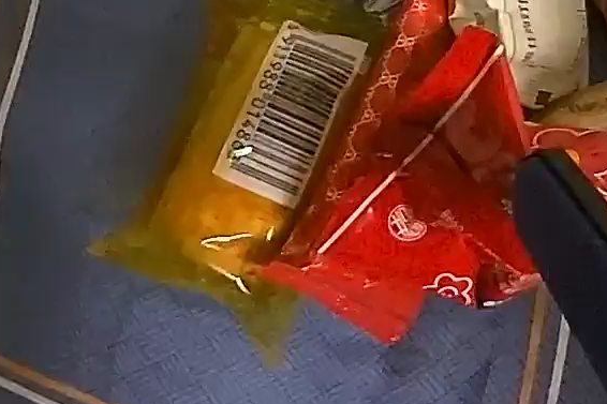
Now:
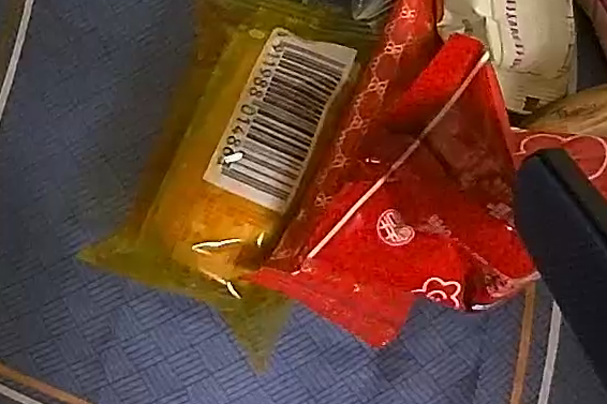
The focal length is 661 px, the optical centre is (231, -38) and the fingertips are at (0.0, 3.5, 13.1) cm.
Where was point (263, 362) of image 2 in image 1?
[273, 358]
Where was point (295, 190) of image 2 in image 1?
[306, 184]
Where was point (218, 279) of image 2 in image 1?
[227, 274]
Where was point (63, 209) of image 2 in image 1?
[73, 203]
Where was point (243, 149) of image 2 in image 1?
[253, 143]
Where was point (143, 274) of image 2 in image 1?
[152, 269]
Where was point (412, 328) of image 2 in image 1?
[423, 324]
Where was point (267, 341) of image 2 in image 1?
[278, 337]
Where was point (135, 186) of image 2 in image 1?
[145, 180]
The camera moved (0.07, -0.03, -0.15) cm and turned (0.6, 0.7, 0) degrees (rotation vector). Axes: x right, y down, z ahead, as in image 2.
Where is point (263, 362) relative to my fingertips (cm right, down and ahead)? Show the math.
Match in image 1: (273, 358)
Lens distortion: too large to triangulate
Estimated depth ≈ 16.1 cm
Right of the camera ≈ 0.9 cm
Down from the camera ≈ 11.2 cm
From the fingertips = (right, down, depth) − fingertips = (0.9, 11.2, 16.1) − (0.0, 3.5, 13.1) = (0.9, 7.7, 3.0) cm
If I closed now, would that point be between the fingertips? no
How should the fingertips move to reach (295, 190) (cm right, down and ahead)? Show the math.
Match in image 1: (306, 184)
Lens distortion: small
Corrected for the turn = (306, 184) rotated by (-0.6, -0.7, 0) degrees = (298, 191)
Disparity in x = 298 − 295 = 3 px, too small to triangulate
Estimated depth ≈ 16.5 cm
Right of the camera ≈ 1.7 cm
Down from the camera ≈ 5.9 cm
From the fingertips = (right, down, depth) − fingertips = (1.7, 5.9, 16.5) − (0.0, 3.5, 13.1) = (1.7, 2.4, 3.4) cm
If I closed now, would that point be between the fingertips? no
